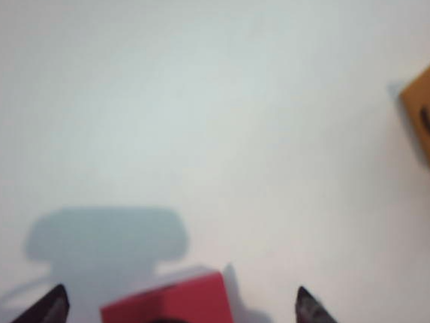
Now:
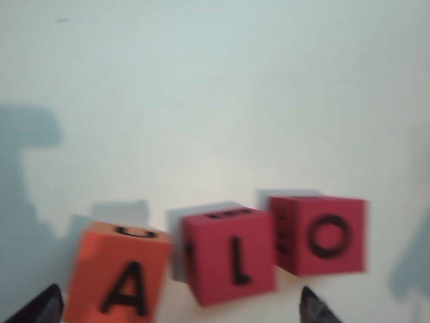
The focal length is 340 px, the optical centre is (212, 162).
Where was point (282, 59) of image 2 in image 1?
[109, 94]
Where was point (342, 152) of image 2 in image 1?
[227, 191]
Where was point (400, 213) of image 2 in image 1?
[354, 260]
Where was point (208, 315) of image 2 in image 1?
out of view
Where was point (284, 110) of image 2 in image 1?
[124, 157]
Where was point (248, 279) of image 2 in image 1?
out of view
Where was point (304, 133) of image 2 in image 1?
[161, 179]
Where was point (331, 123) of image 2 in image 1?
[199, 155]
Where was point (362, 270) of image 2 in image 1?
out of view
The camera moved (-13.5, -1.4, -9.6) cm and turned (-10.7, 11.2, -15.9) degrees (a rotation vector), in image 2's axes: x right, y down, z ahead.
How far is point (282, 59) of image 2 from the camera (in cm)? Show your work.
Same point in image 1: (109, 94)
Lens distortion: small
Corrected for the turn = (109, 94) rotated by (10.7, -11.2, 15.9) degrees = (58, -24)
Shift in x = 58 - 282 = -224 px
Pixels from centre = 58 - 212 = -154 px
Depth = (focal length × move right - pixels from centre × move ahead) / shift = (340 × (-13.5) - (-154) × (-9.6)) / (-224) = (-4590 - 1478.4) / (-224) = -6068.4 / (-224) = 27.1 cm
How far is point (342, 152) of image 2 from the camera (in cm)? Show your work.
Same point in image 1: (227, 191)
Lens distortion: small
Corrected for the turn = (227, 191) rotated by (10.7, -11.2, 15.9) degrees = (161, 122)
Shift in x = 161 - 342 = -181 px
Pixels from centre = 161 - 212 = -51 px
Depth = (focal length × move right - pixels from centre × move ahead) / shift = (340 × (-13.5) - (-51) × (-9.6)) / (-181) = (-4590 - 489.6) / (-181) = -5079.6 / (-181) = 28.1 cm
